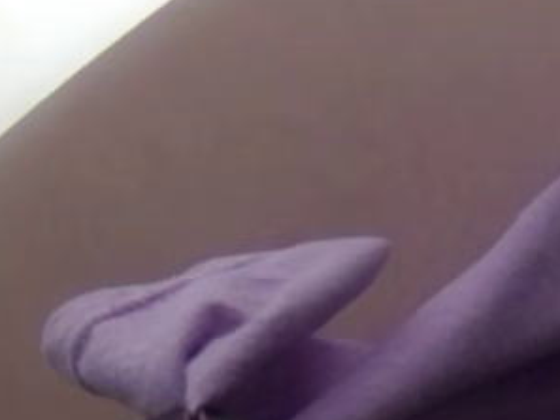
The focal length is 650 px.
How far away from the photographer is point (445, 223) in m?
0.30

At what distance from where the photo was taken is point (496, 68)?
1.074 feet

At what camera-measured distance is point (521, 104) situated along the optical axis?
0.32 meters

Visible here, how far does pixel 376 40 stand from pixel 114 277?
0.597ft

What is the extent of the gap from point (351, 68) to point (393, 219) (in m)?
0.08

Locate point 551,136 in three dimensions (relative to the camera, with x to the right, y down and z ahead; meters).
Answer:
(0.140, -0.039, 0.313)

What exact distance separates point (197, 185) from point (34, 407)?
0.13m

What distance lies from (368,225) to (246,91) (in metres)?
0.09

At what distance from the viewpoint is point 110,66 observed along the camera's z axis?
13.32 inches

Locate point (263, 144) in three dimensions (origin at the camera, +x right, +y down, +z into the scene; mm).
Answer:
(-8, -32, 318)

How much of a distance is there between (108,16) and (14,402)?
0.26m

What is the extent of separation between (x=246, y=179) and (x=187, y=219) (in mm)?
34

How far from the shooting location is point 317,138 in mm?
318

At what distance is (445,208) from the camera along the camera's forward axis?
0.994 feet

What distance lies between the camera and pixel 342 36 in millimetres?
337

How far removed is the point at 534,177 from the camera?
12.07 inches

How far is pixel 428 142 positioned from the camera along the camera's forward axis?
31.5 cm

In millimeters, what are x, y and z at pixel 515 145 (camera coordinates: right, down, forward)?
(119, -33, 312)
